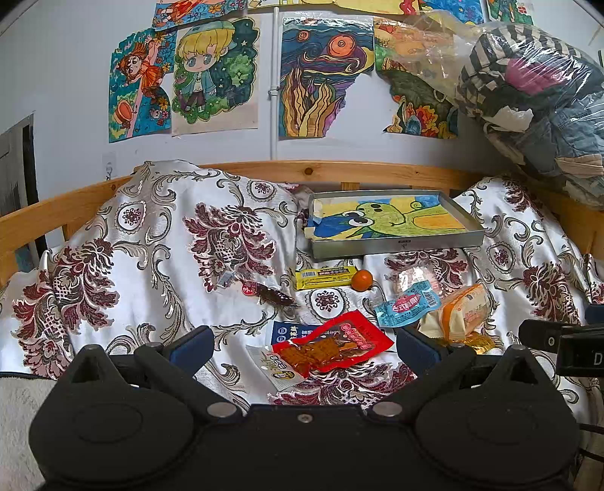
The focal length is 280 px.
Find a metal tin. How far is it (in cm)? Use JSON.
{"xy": [324, 249], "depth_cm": 50.7}
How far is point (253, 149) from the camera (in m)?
0.727
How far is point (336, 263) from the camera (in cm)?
51.9
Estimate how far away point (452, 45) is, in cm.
57.5
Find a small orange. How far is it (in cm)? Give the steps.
Location: (361, 282)
Edge pixels: (357, 291), (367, 270)
Size in pixels = sqrt((367 - 357)^2 + (291 - 270)^2) = 23 px
Physical size ≈ 3.6 cm
Depth = focal length * physical size / size in pixels = 280 * 3.6 / 23 = 43.8 cm
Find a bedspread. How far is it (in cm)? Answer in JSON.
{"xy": [135, 278], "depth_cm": 35.2}
